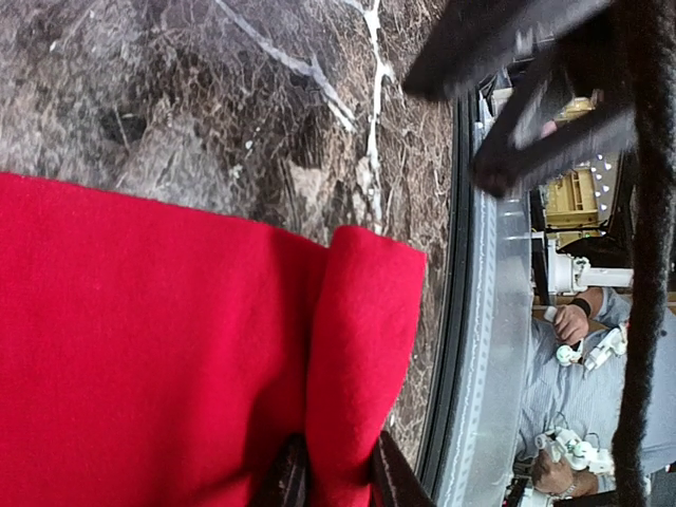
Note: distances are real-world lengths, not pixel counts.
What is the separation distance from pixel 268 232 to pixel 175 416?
0.048 metres

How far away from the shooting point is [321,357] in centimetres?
8.2

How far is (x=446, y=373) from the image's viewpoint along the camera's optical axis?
0.670 ft

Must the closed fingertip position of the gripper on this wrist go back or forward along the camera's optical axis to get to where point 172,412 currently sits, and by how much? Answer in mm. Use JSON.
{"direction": "back", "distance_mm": 26}

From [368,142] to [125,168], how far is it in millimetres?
98

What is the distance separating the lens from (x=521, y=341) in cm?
49.1

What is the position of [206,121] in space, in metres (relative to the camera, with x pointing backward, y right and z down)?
(-0.078, -0.029, -0.031)

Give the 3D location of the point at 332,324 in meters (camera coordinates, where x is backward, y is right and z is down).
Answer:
(-0.081, 0.001, 0.016)

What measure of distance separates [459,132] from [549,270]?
0.783 metres

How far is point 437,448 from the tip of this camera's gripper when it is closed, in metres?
0.141

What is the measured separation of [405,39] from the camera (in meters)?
0.182

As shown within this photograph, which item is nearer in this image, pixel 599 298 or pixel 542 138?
pixel 542 138

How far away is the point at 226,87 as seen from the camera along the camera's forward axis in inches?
3.24

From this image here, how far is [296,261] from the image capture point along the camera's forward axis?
94 mm

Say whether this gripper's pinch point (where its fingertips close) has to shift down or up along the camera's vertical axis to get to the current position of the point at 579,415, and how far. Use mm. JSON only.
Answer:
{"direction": "down", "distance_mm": 352}

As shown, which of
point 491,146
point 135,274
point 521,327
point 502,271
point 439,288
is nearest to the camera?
point 135,274

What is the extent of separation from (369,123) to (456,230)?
0.119 m

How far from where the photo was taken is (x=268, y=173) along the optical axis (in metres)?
0.094

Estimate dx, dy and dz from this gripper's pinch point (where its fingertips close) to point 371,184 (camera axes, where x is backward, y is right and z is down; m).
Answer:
(-0.048, 0.014, -0.079)

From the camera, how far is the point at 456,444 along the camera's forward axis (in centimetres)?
21.5

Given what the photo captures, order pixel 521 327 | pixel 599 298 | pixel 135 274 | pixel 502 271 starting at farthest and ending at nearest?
pixel 599 298
pixel 521 327
pixel 502 271
pixel 135 274

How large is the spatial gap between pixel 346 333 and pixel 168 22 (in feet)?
0.276

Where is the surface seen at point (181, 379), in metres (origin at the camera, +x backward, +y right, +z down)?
(-0.066, -0.030, 0.025)

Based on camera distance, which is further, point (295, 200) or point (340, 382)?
point (295, 200)

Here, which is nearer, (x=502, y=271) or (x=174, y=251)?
(x=174, y=251)

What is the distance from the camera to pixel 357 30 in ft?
0.453

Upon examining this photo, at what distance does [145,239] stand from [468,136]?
28.1cm
